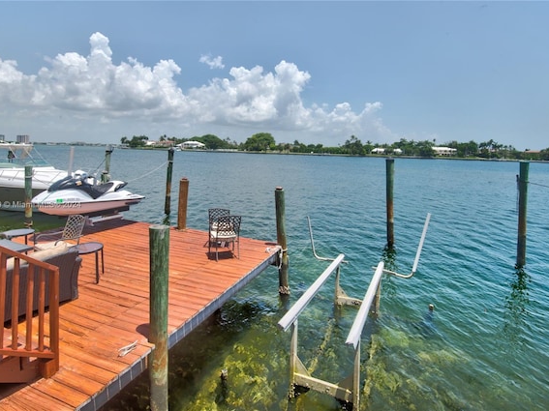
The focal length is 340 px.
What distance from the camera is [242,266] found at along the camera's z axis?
24.8 feet

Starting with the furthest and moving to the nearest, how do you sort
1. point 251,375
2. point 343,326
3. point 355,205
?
point 355,205
point 343,326
point 251,375

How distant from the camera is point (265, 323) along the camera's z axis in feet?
25.3

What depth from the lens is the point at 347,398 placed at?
17.0ft

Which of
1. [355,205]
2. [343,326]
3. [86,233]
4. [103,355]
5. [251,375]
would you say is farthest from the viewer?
[355,205]

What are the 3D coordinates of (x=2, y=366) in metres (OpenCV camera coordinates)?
(-2.70, 1.60, 3.33)

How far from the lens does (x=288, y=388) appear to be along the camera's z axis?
18.4 feet

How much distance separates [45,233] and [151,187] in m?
21.2

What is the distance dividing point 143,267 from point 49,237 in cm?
381

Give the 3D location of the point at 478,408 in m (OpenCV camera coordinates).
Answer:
(3.34, 3.33, 5.67)

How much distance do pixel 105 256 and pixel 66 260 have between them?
8.52 ft

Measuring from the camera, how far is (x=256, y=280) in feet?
33.2

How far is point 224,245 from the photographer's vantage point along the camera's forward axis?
8.55 metres

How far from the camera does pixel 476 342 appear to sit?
306 inches

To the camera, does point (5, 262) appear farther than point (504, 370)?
No

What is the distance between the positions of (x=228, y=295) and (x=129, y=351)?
91.2 inches

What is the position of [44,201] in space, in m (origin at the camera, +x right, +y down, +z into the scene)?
(-7.29, -0.12, 10.65)

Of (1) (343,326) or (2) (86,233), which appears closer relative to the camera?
(1) (343,326)

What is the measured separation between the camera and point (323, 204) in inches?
1015

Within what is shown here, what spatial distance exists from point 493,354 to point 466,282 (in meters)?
4.07

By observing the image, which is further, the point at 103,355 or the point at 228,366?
the point at 228,366

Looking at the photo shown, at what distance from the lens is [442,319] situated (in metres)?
8.62

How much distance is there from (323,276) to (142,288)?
3403 mm
